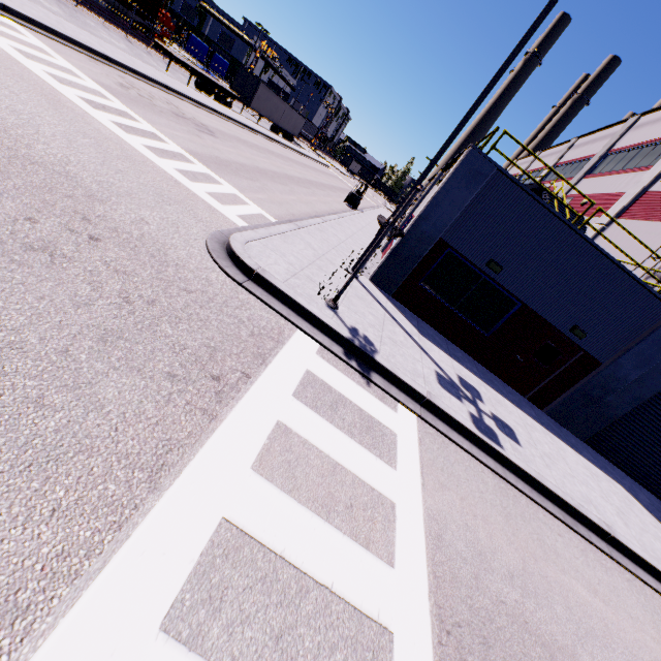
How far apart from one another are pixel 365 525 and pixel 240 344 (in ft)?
9.41

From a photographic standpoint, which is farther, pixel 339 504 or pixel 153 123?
pixel 153 123

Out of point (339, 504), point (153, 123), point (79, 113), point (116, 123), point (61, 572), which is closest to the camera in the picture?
point (61, 572)

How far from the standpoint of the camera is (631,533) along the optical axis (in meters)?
7.81

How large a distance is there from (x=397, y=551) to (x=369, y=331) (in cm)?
468

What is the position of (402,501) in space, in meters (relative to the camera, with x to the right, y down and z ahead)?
(0.95, 2.26, 4.38)

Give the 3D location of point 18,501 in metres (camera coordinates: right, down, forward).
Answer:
(-2.06, 1.13, 2.18)

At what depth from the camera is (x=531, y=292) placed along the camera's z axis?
35.3 feet

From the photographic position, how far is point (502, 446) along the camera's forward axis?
7082 mm

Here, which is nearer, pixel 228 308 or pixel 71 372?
pixel 71 372

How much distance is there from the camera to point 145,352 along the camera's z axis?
3727mm

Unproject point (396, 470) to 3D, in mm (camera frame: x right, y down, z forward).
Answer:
(951, 2030, 4793)

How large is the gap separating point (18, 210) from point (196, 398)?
3.47 meters

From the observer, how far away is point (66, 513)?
2279 millimetres

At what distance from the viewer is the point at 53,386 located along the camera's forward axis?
2.86m

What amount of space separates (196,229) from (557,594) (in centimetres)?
883

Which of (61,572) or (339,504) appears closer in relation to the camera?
(61,572)

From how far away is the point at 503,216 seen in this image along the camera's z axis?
1015 cm

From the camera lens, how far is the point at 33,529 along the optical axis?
213 centimetres

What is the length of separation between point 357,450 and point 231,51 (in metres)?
96.4

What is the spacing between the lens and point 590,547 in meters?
6.59

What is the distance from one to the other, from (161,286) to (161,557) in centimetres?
354

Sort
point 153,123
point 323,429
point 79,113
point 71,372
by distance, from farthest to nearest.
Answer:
point 153,123, point 79,113, point 323,429, point 71,372
